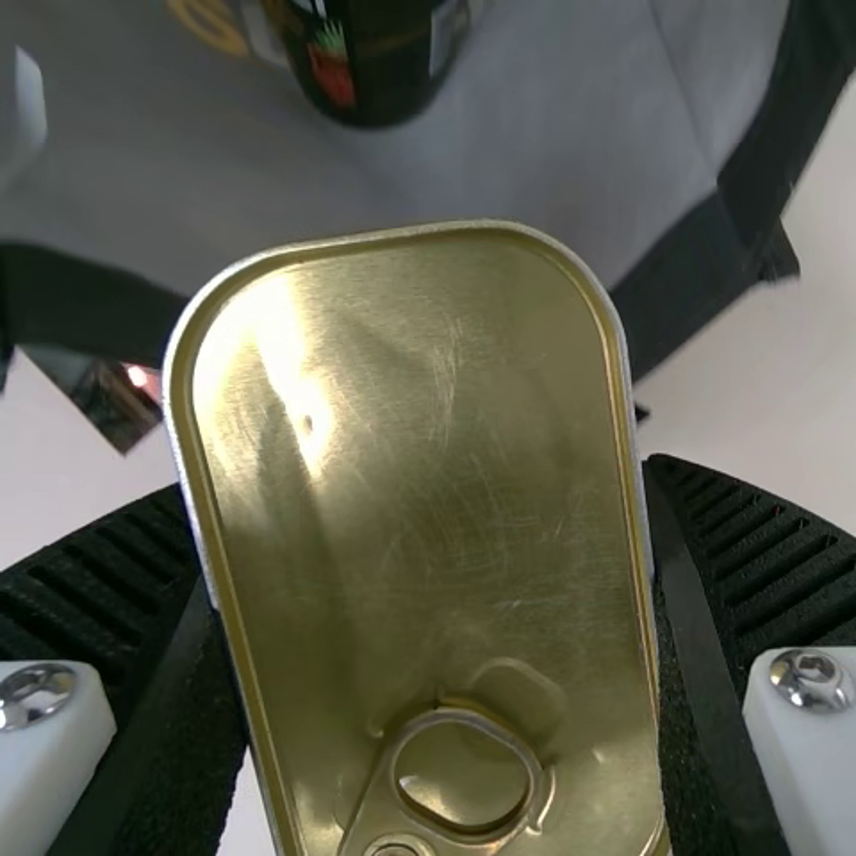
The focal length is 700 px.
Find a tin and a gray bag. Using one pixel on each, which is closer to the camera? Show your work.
Tin: at (425, 519), depth ≈ 8.7 cm
Gray bag: at (567, 152), depth ≈ 28.4 cm
Depths: 8.7 < 28.4
Closer to the camera: tin
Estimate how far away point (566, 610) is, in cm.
9.0
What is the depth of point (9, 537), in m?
0.257
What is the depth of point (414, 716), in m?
0.089
